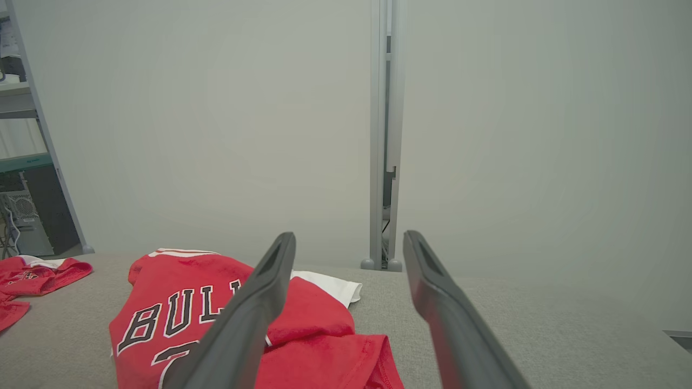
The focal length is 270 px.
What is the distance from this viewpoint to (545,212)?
2.070 ft

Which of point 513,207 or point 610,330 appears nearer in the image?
point 610,330

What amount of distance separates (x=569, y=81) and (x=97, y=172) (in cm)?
125.6

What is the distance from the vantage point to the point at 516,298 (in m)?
0.38

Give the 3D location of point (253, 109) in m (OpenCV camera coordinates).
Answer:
(-0.232, -0.264, 0.667)

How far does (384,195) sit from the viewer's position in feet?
2.29

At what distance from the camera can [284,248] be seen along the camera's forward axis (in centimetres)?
9.4

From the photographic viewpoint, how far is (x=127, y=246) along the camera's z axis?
841 millimetres

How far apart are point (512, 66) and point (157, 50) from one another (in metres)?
0.84

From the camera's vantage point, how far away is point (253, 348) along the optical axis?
0.07 metres

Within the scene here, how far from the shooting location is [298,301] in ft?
0.86

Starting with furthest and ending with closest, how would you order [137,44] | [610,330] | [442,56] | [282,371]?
[137,44], [442,56], [610,330], [282,371]

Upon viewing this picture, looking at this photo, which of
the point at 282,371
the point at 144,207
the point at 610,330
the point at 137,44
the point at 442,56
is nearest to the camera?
the point at 282,371

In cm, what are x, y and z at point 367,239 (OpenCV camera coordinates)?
(6.0, 6.9, 72.8)

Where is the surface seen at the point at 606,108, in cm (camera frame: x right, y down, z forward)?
(55.9, -22.6, 54.8)

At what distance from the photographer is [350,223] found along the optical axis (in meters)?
0.72

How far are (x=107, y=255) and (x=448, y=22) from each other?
0.87m

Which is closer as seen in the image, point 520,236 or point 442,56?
point 442,56

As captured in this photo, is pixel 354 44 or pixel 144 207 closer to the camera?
pixel 354 44

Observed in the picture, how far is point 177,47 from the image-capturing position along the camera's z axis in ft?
2.12

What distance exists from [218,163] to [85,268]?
0.37 m

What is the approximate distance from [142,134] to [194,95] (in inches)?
7.87

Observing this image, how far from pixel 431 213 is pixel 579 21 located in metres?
0.50
